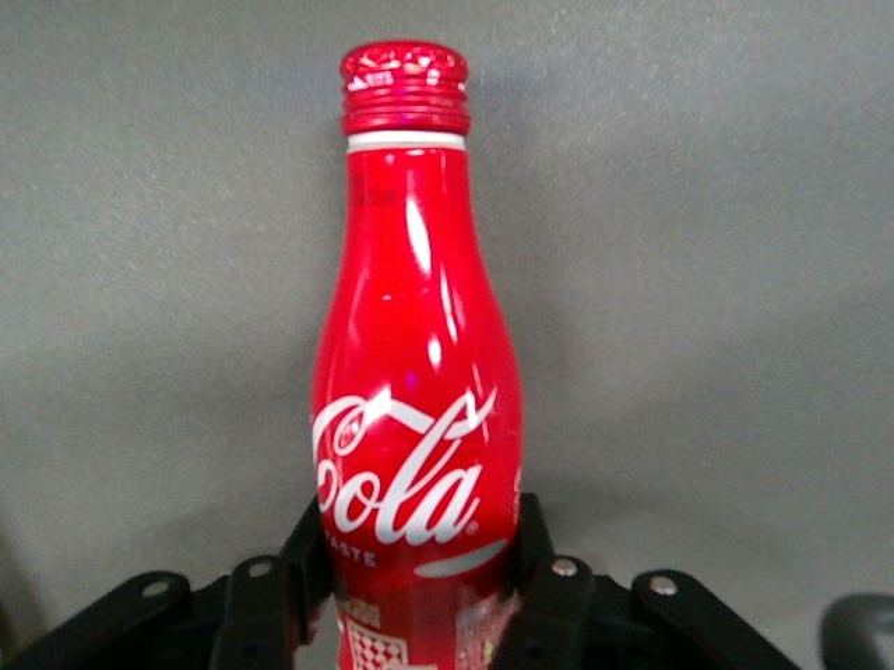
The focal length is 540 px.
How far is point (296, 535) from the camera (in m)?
0.124
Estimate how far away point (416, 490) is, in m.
0.107
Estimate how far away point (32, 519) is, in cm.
16.5
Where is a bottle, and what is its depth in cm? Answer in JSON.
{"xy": [416, 391], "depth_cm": 10.4}
